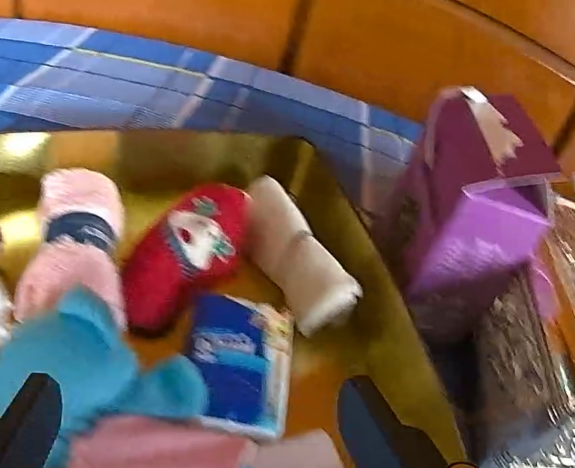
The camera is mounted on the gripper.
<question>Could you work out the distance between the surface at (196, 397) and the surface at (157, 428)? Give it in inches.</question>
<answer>approx 0.8in</answer>
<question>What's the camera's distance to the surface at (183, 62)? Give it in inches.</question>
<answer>Approximately 19.0in.</answer>
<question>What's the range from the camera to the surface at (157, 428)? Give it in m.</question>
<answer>0.150m.</answer>
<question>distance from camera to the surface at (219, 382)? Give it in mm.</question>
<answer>Roughly 200mm from the viewpoint.</answer>
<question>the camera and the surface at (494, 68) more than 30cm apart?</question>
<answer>Yes.</answer>
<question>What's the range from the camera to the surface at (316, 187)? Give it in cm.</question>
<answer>Its depth is about 31.9cm.</answer>
